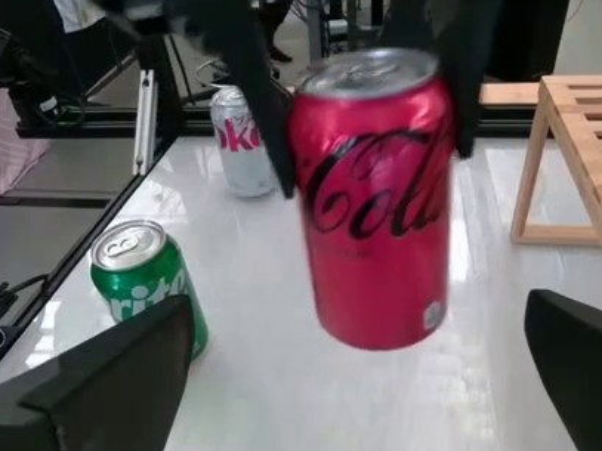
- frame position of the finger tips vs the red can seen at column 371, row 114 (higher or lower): lower
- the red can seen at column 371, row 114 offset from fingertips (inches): right by 0.3, then up by 1.5, then forward by 2.5
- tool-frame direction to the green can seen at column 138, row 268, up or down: down
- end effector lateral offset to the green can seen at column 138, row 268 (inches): left by 5.3
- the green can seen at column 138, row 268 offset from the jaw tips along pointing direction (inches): 8.2
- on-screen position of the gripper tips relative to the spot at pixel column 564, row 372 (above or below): above
